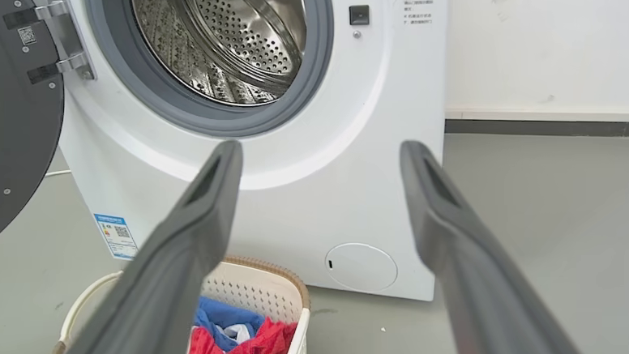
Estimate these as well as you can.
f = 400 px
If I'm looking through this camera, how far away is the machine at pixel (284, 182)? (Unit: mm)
580 mm.
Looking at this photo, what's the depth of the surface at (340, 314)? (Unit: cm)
69.3 cm.
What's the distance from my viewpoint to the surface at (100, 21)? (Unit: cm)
52.4 cm.
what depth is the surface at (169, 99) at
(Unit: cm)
58.9 cm.
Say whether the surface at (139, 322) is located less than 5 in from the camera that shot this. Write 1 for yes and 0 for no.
1
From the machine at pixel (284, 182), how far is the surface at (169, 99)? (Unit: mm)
213 mm.
